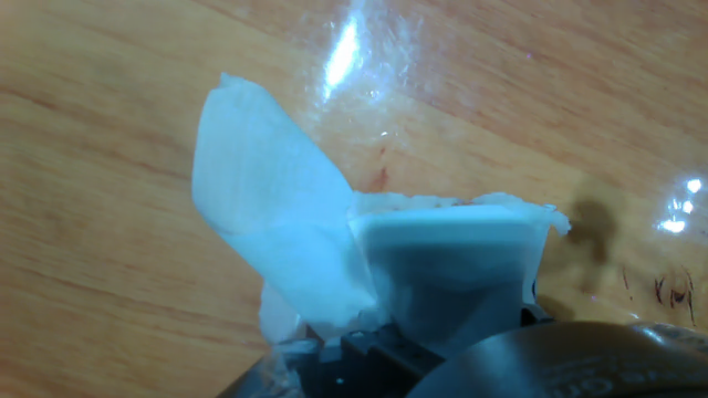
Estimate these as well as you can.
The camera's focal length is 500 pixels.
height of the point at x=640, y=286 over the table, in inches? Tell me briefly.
It's 0.0 inches up.
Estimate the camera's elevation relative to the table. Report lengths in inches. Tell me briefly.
It's 11.0 inches up.
